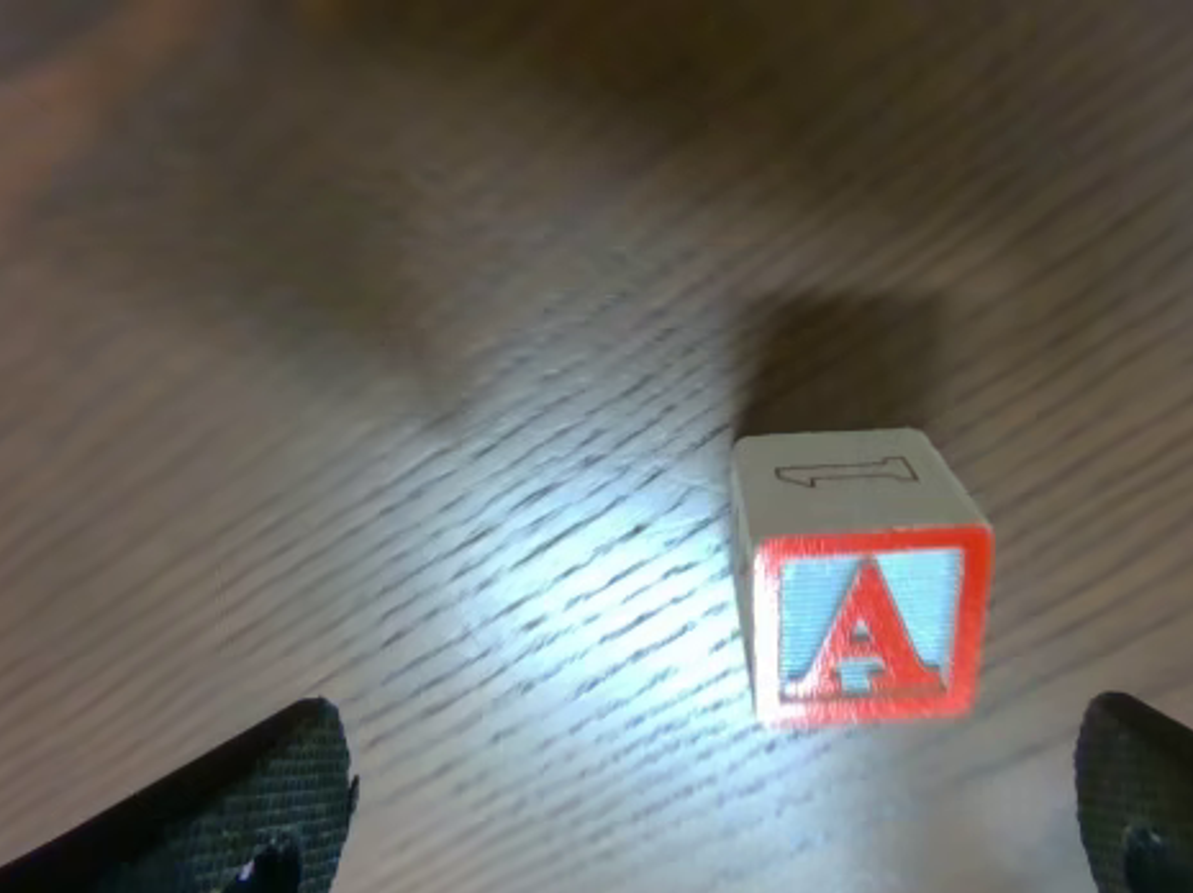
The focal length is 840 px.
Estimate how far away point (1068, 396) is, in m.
0.126
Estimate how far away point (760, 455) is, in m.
0.120
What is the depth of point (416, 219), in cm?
11.0
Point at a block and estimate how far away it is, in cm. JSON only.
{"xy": [865, 537], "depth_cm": 10.0}
